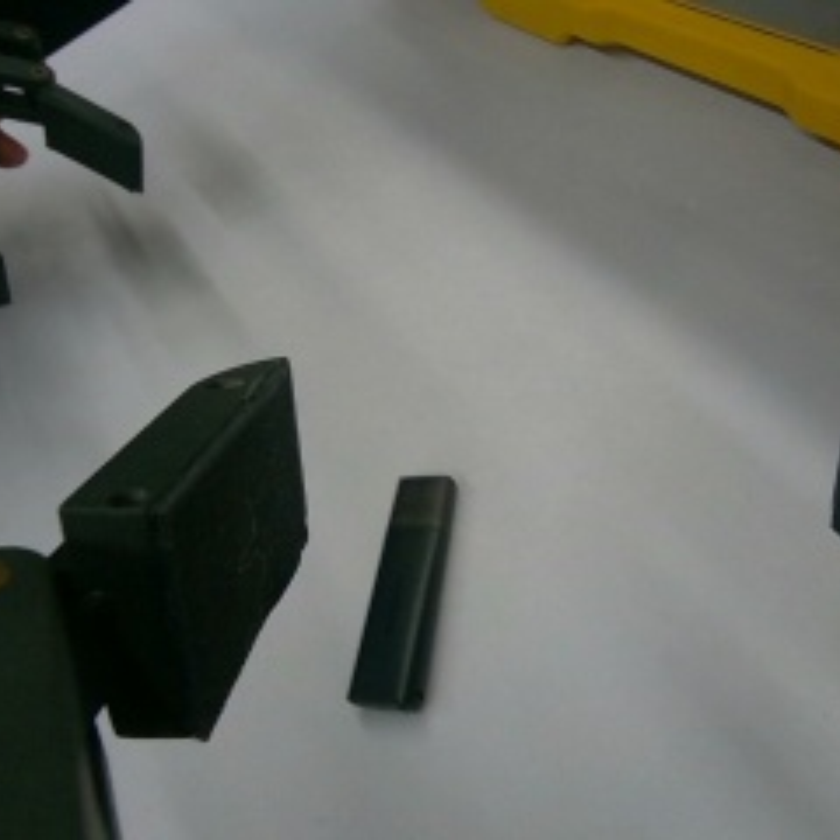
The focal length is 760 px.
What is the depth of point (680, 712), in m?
0.163
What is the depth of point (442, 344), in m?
0.242
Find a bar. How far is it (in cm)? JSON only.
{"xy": [407, 589], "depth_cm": 18.9}
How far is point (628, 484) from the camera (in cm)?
19.6
